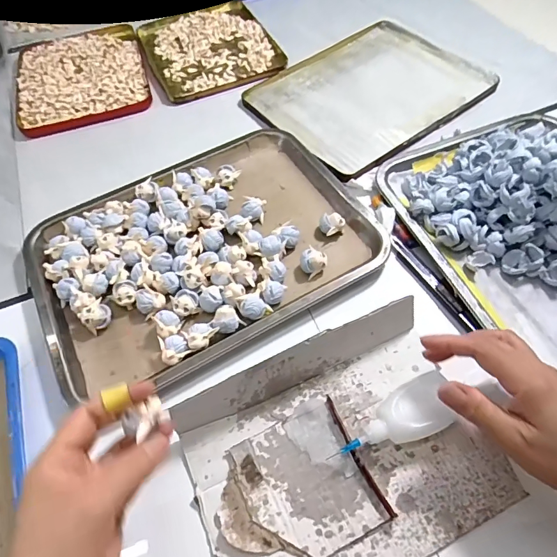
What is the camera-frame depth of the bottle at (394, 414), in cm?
33.1
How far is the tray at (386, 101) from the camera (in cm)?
58.5
